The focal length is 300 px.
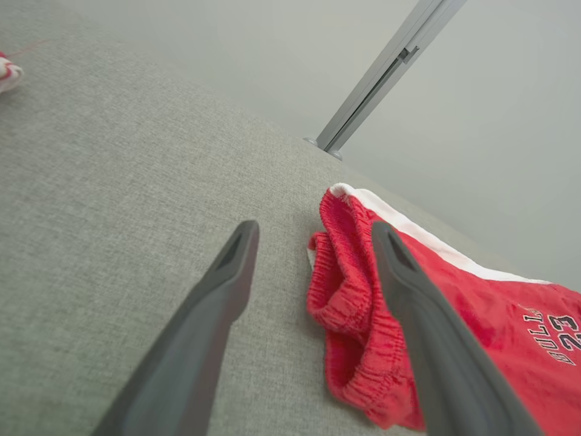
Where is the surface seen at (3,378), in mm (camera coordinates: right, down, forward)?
(-96, 54, 105)

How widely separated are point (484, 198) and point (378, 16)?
0.517 meters

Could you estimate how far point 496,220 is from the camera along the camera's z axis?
29.64 inches

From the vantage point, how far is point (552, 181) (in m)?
0.656

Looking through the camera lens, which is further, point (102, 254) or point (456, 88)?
point (456, 88)

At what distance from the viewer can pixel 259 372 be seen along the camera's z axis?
143mm

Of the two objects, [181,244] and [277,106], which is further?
[277,106]

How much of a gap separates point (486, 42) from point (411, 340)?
64.9 cm

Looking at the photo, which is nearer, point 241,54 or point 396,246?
point 396,246

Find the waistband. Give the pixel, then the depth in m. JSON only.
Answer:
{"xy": [348, 314], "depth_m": 0.145}

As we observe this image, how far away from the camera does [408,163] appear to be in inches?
26.82

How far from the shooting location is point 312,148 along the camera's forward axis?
339 mm

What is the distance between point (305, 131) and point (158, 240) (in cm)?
52.9

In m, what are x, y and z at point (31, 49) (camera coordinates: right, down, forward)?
(-0.178, -0.116, 0.211)

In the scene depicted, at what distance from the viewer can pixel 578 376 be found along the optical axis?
198mm

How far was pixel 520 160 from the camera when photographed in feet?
2.081

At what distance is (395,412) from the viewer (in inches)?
5.31

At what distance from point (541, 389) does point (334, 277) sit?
6.60 inches
